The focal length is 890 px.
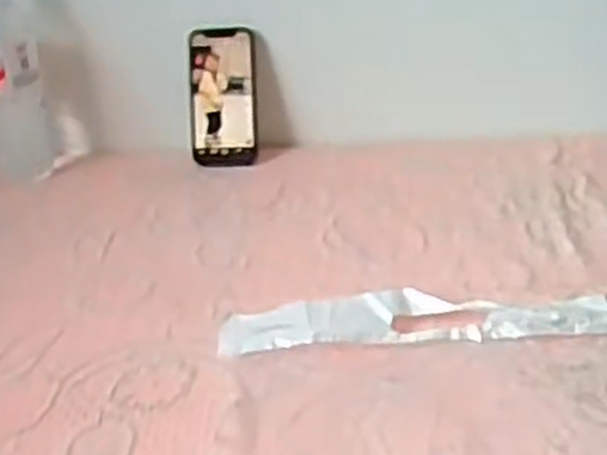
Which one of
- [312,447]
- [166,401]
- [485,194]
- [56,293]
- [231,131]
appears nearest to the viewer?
[312,447]

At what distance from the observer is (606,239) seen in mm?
752

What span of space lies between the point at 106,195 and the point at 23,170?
12.3 centimetres

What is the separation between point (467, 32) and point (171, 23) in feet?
1.175

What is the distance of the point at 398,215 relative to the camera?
0.821 m

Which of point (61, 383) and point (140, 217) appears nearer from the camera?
point (61, 383)

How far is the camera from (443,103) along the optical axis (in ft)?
3.601

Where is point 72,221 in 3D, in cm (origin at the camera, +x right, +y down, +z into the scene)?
(-22.6, -0.6, 86.5)

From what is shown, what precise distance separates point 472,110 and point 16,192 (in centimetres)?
54.8

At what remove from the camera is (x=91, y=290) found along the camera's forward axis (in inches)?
29.13

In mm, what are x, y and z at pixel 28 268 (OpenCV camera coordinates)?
(-247, 36, 793)

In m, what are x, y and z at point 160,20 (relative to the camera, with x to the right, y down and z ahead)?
(-0.161, -0.234, 0.996)

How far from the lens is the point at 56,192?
940 mm

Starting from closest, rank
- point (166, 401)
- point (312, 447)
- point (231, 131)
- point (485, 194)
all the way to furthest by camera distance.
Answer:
point (312, 447), point (166, 401), point (485, 194), point (231, 131)

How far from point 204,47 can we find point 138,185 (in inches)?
6.46

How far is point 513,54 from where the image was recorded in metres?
1.084

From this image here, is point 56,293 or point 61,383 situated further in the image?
point 56,293

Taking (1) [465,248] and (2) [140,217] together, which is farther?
(2) [140,217]

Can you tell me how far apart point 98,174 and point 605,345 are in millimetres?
571

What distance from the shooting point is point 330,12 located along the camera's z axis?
41.71 inches

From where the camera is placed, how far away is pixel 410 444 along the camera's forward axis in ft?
1.758

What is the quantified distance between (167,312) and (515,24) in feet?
1.997

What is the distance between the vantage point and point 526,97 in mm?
1092
